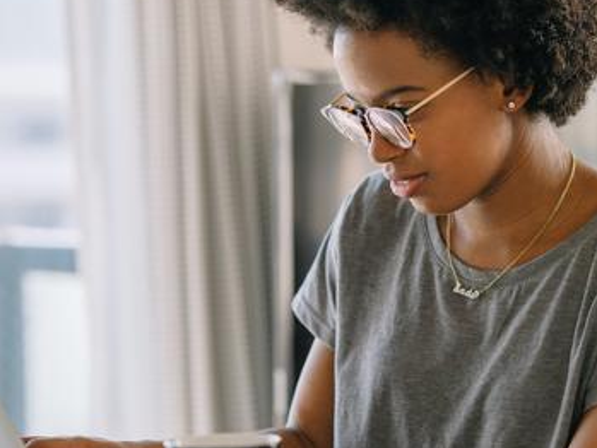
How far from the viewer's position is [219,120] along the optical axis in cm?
306

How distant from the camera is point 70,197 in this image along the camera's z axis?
332cm

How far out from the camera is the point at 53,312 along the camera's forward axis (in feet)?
10.8

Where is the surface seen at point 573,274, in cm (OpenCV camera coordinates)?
(26, 5, 153)

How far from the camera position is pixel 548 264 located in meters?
1.56

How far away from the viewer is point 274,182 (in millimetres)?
3123

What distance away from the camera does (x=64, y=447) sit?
154 cm

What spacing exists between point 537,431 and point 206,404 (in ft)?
5.14

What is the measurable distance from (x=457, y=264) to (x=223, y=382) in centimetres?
150

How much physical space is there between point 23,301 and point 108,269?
349 millimetres

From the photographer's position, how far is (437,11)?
1499 mm

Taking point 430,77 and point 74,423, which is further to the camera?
point 74,423

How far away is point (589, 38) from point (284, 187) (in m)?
1.35

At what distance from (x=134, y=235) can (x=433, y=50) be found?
1.60 metres

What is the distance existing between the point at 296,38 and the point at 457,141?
5.50 feet

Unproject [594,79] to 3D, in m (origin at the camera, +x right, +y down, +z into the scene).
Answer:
(0.30, -0.14, 1.63)

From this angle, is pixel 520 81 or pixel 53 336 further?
pixel 53 336

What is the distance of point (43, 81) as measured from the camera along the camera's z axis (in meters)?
3.44

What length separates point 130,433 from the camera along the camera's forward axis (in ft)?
9.99

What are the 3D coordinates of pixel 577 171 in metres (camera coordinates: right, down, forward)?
(0.28, -0.05, 1.61)

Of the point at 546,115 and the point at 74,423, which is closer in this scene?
the point at 546,115
